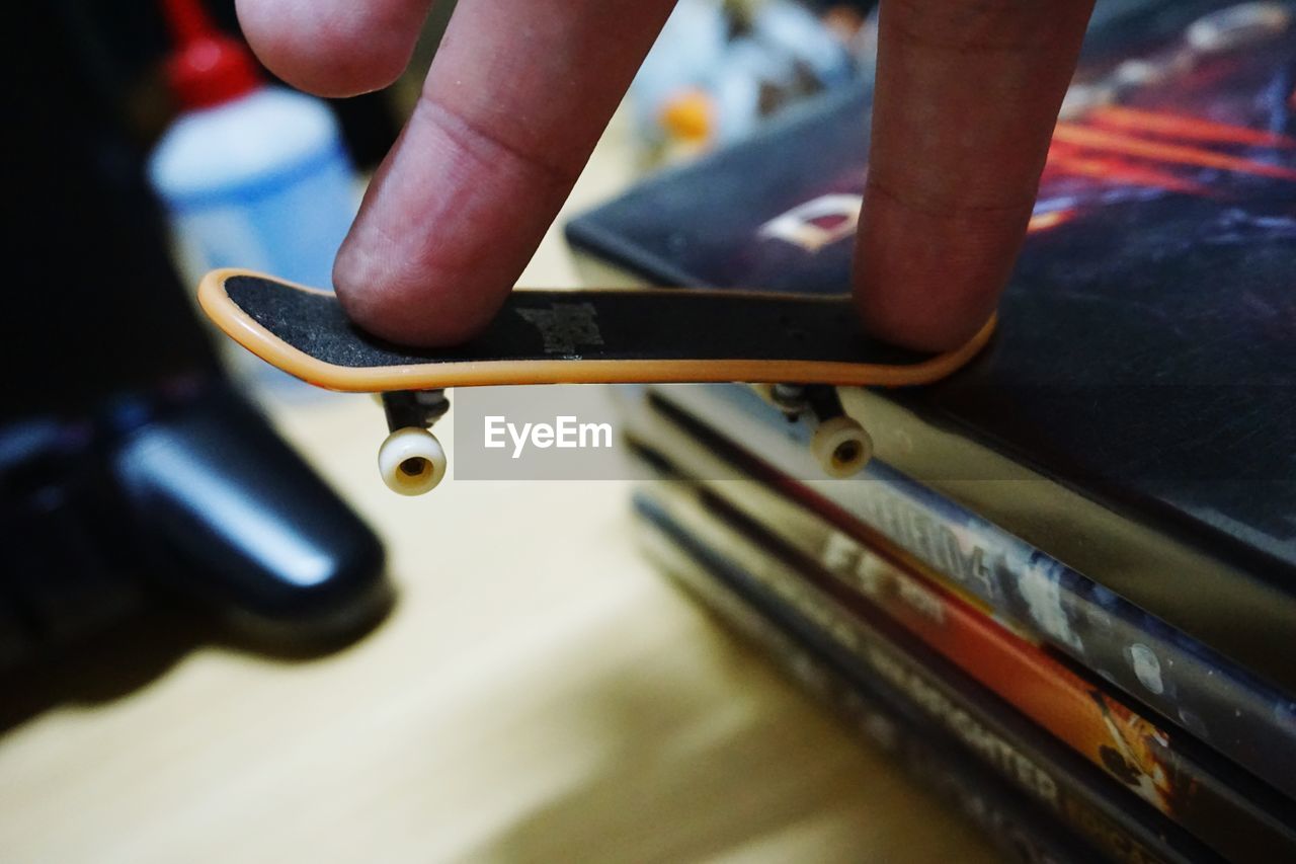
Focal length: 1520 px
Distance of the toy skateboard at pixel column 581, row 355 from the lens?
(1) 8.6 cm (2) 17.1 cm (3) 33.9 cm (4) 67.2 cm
2
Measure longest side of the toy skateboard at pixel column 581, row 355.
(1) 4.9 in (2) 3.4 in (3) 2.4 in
2
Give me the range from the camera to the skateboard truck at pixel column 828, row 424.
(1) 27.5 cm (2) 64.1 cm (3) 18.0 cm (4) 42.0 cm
3
